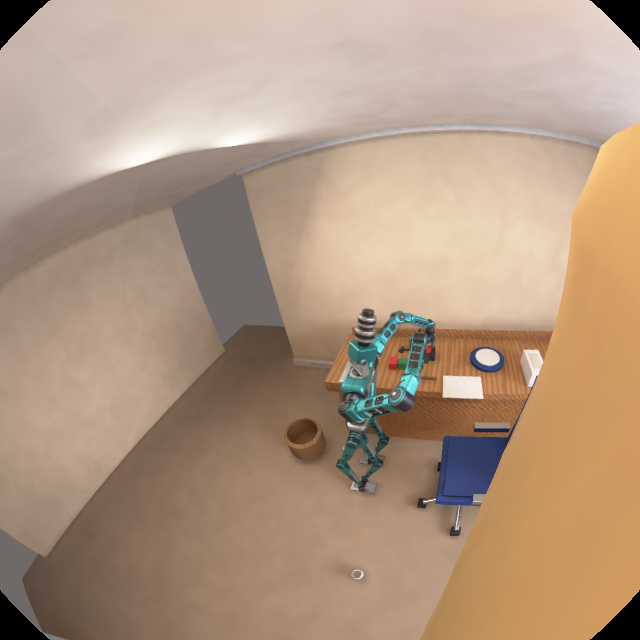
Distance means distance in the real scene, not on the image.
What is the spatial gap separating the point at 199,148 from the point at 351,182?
1.372 m

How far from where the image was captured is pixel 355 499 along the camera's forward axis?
1.703 m

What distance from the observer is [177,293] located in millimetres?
3292

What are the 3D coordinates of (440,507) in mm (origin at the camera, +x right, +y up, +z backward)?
(947, -1473, -1439)

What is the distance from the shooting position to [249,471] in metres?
2.106

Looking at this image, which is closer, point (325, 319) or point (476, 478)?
point (476, 478)

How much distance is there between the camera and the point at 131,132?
555 millimetres

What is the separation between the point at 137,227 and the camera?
8.430 ft

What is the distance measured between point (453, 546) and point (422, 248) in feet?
8.221

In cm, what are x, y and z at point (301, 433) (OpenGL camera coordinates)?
(-19.1, -117.2, -242.4)

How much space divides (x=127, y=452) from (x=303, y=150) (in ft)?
13.528

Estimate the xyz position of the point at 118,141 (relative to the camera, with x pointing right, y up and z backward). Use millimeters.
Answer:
(-761, 674, -561)

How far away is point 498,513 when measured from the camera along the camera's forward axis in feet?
0.223

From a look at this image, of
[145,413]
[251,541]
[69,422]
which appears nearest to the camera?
[251,541]

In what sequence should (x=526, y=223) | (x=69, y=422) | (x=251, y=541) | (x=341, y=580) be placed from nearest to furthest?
1. (x=341, y=580)
2. (x=251, y=541)
3. (x=526, y=223)
4. (x=69, y=422)

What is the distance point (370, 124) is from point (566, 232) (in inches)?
77.50

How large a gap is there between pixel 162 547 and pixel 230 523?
31.52 inches

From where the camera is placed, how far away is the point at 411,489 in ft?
5.443

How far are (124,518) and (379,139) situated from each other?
4527 mm

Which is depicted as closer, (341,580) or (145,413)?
(341,580)

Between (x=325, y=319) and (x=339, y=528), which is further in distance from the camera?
(x=325, y=319)

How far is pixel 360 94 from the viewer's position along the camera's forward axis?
0.830 meters

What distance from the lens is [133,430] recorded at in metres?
2.505
